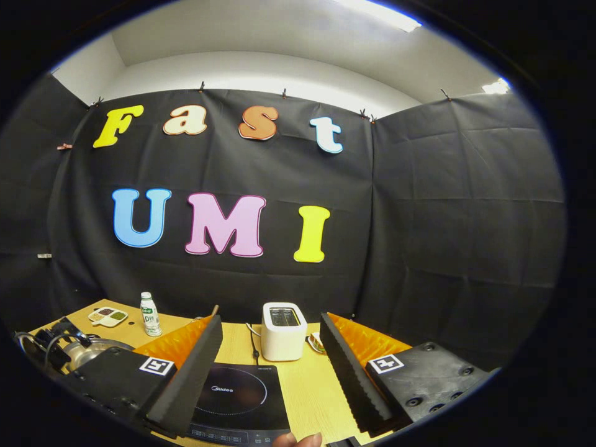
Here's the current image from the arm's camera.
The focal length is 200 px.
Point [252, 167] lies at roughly 0.944 m from the camera.
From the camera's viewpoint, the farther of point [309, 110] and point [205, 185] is point [309, 110].
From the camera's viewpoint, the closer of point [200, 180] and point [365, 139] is point [200, 180].
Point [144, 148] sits 0.740 m from the camera.
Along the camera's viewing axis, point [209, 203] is 0.872 m out.
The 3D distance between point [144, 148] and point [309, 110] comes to 1.002 m.
